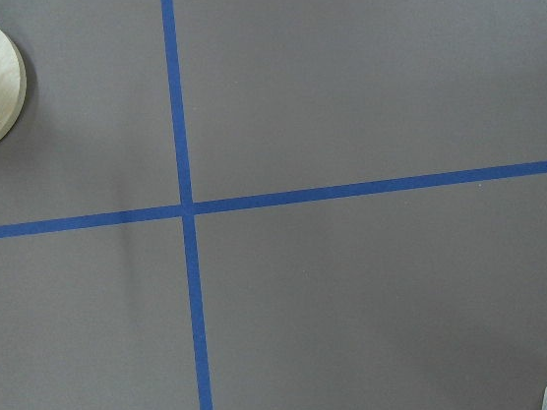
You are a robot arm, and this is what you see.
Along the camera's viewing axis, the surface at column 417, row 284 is 37.0 cm out.
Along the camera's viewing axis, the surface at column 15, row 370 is 37.8 cm out.
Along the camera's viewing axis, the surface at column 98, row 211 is 38.7 cm out.
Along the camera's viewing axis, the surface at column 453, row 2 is 38.9 cm out.
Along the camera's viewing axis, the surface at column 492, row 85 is 38.2 cm out.
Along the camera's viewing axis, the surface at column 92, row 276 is 38.2 cm out.
